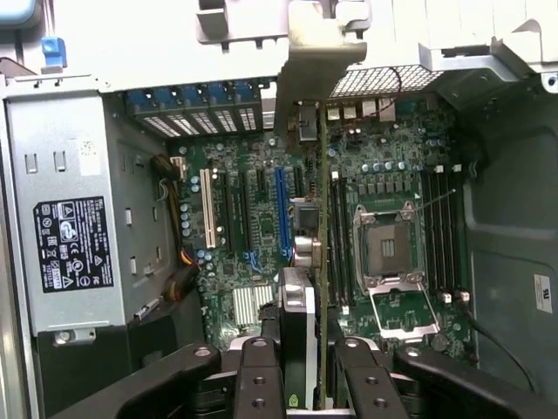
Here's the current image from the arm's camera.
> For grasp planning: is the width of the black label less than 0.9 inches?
No.
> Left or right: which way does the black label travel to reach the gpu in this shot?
right
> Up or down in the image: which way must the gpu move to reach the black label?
up
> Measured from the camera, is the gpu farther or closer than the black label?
closer
